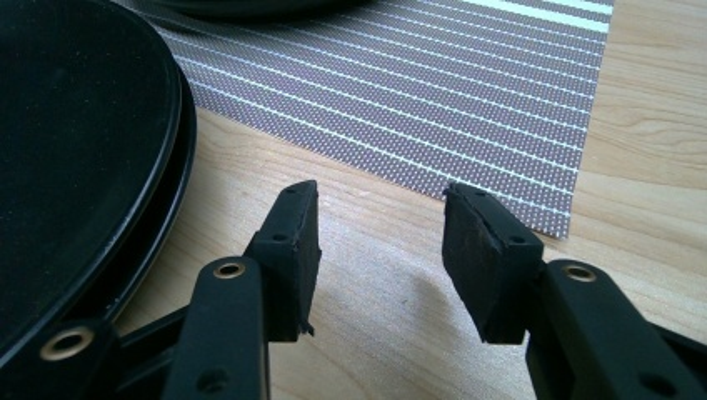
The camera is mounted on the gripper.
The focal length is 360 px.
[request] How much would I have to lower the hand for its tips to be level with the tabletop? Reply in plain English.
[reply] The tool tip's height over the tabletop is 0.016 meters.
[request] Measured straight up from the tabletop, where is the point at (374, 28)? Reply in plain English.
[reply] The point at (374, 28) is 0.000 meters above the tabletop.
